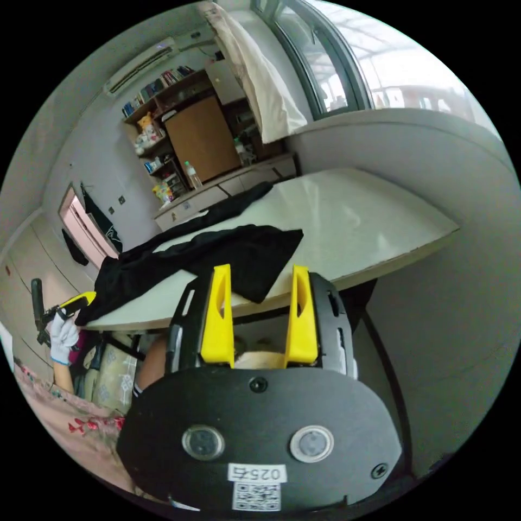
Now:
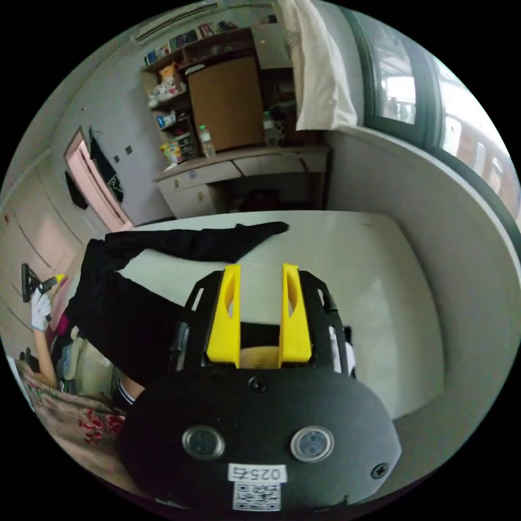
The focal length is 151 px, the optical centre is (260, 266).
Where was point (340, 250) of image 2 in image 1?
[317, 185]
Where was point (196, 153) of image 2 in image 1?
[185, 190]
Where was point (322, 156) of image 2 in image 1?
[289, 161]
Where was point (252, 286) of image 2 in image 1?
[259, 215]
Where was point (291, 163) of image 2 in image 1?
[267, 174]
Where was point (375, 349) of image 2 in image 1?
[374, 211]
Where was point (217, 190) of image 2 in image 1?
hidden
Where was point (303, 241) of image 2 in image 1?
[288, 190]
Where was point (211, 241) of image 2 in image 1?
[219, 209]
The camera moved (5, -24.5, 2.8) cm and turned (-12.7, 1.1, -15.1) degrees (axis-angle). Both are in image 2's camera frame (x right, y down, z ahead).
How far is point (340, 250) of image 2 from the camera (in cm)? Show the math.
Same point in image 1: (317, 185)
Lens distortion: too large to triangulate
Depth: about 33.1 cm
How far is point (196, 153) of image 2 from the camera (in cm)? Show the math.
Same point in image 1: (185, 190)
Lens distortion: too large to triangulate
Depth: about 125.0 cm
